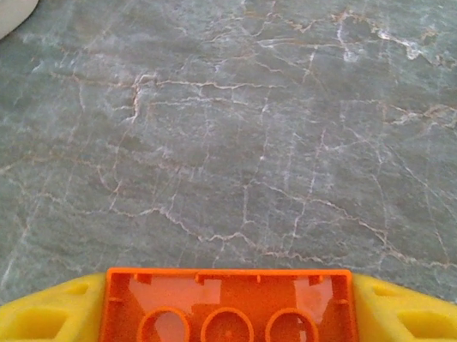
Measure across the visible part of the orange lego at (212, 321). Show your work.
True span: about 6.6 cm
Edges: (102, 321), (355, 321)
Span in pixels = 355 - 102 = 253 px
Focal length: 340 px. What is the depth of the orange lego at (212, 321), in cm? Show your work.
Depth = focal length * true span / span in pixels = 340 * 6.6 / 253 = 8.9 cm
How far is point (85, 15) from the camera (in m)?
0.15
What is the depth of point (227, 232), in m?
0.11
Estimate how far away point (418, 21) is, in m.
0.14
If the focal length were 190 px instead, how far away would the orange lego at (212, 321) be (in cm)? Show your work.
Depth = focal length * true span / span in pixels = 190 * 6.6 / 253 = 5.0 cm
